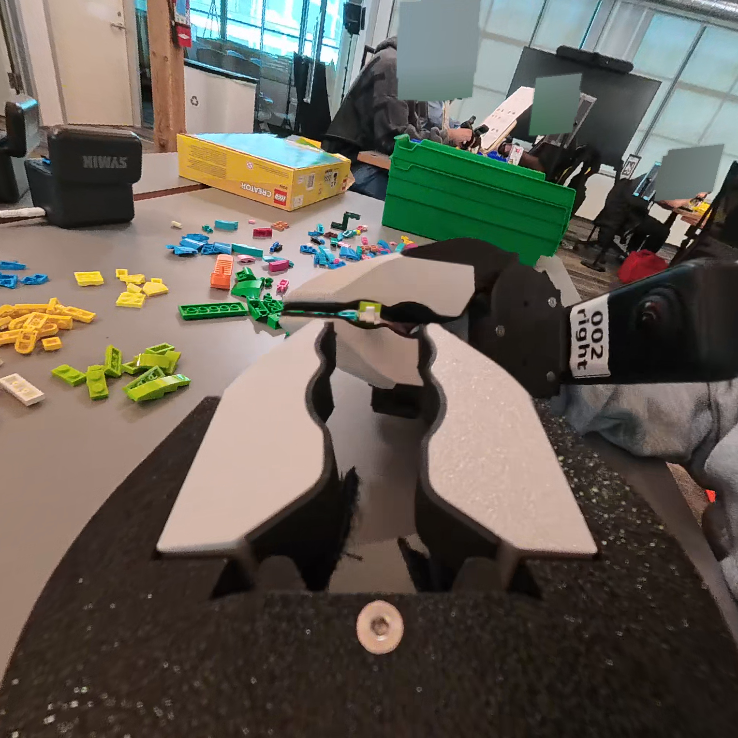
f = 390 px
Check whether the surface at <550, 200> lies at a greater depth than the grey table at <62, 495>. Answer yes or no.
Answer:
Yes.
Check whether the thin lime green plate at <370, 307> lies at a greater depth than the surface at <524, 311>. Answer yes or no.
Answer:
No.
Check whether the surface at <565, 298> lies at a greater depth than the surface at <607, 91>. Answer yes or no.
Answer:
No.
